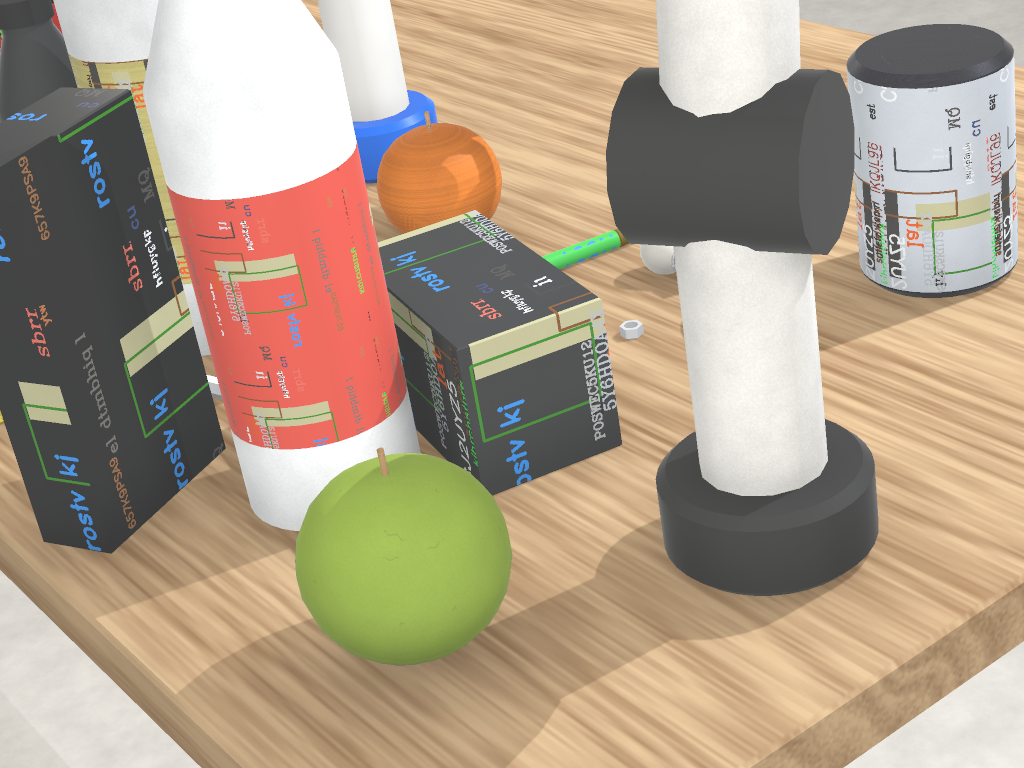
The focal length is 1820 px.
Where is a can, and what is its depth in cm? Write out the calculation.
Position in the image: (935, 159)
Edges: (929, 24), (935, 297)
Size in the image = sqrt((935 - 929)^2 + (297 - 24)^2) = 273 px
Physical size ≈ 12.7 cm
Depth = focal length * physical size / size in the image = 1820 * 12.7 / 273 = 84.7 cm
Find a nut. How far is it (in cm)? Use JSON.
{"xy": [631, 329], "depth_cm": 85.5}
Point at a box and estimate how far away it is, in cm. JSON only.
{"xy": [499, 352], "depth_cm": 72.9}
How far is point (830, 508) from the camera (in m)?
0.650
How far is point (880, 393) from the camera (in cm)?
77.9
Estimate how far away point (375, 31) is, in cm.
105.2
